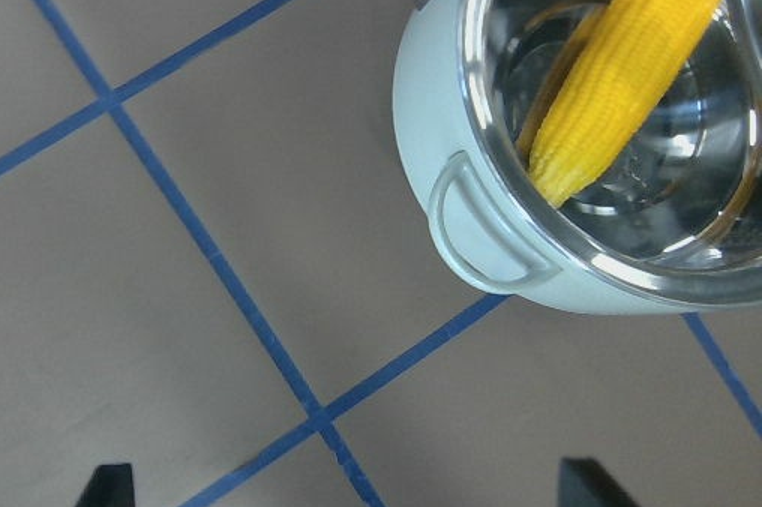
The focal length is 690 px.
is it lined up with the pot near (477, 173) within 4 cm or not No.
The pot near (477, 173): still ahead of the fingertips after they advance 37 cm in the direction they face? No.
